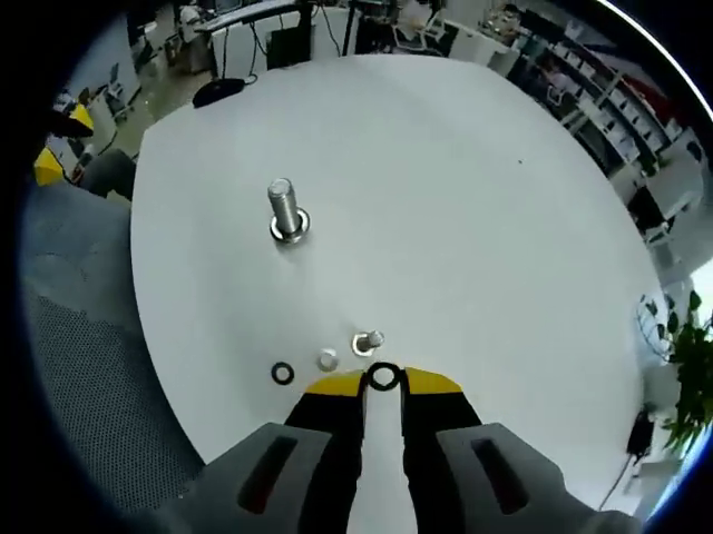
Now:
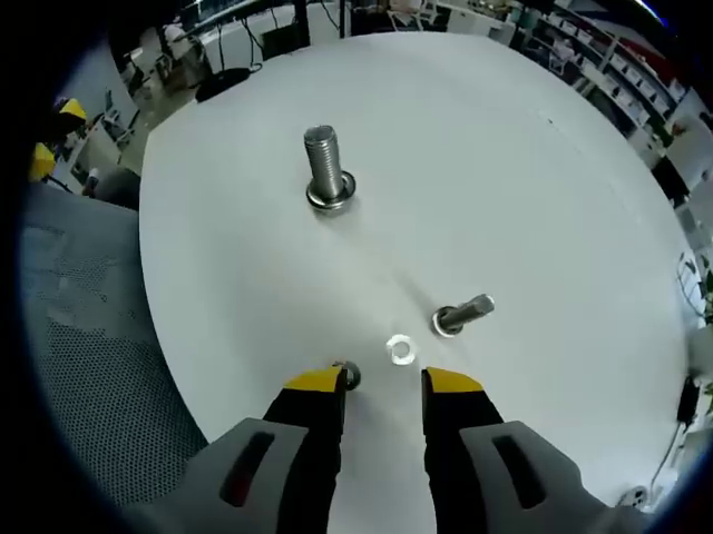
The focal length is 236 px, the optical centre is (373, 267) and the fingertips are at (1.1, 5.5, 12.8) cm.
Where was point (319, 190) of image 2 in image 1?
[280, 226]
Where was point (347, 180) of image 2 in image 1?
[303, 218]
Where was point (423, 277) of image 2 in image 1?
[352, 306]
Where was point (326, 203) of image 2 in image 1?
[285, 237]
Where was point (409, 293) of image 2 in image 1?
[340, 317]
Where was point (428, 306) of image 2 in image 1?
[351, 330]
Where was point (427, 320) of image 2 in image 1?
[349, 340]
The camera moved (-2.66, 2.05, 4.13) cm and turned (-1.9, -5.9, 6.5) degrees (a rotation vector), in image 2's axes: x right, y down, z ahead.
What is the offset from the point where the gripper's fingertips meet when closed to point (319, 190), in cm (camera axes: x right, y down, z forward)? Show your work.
Match in image 1: (280, 226)
Lens distortion: small
With the camera's turn undone = (280, 226) rotated by (1.9, 5.9, -6.5) degrees = (302, 229)
Parallax in y = 229 - 190 = 39 px
Pixels from centre = 229 - 267 = -38 px
Depth = (focal length · move down - pixels from centre · move ahead) / parallax = (236 · 2.05 - (-38) · 4.13) / 39 = (483.8 - (-156.94)) / 39 = 640.74 / 39 = 16.4 cm
Right of the camera ≈ -4.0 cm
Down from the camera ≈ -5.6 cm
From the fingertips = (right, down, depth) - fingertips = (-4.0, -5.6, 16.4) - (1.1, 5.5, 12.8) = (-5.1, -11.1, 3.6) cm
If I closed now, would that point be between the fingertips? no
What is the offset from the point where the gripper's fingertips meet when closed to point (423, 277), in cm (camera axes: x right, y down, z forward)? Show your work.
Match in image 1: (352, 306)
Lens distortion: small
With the camera's turn undone = (352, 306) rotated by (1.9, 5.9, -6.5) degrees = (380, 299)
Parallax in x = 380 - 423 = -43 px
Pixels from centre = 380 - 373 = 7 px
Depth = (focal length · move right - pixels from centre · move ahead) / parallax = (236 · (-2.66) - 7 · 4.13) / (-43) = (-627.76 - 28.91) / (-43) = -656.67 / (-43) = 15.3 cm
Right of the camera = (x - centre x) · depth / focal length = (423 - 373) · 15.3 / 236 = 3.2 cm
Down from the camera = (y - centre y) · depth / focal length = (277 - 267) · 15.3 / 236 = 0.6 cm
From the fingertips = (right, down, depth) - fingertips = (3.2, 0.6, 15.3) - (1.1, 5.5, 12.8) = (2.1, -4.9, 2.5) cm
If I closed now, would that point be between the fingertips? no
